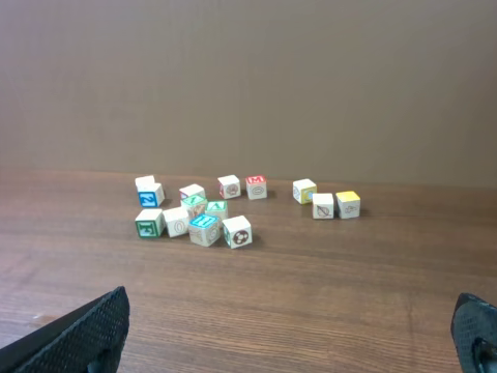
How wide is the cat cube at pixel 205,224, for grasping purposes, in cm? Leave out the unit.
4
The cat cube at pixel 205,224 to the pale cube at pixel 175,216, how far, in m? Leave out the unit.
0.05
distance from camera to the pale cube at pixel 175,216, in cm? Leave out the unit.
47
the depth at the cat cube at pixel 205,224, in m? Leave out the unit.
0.45
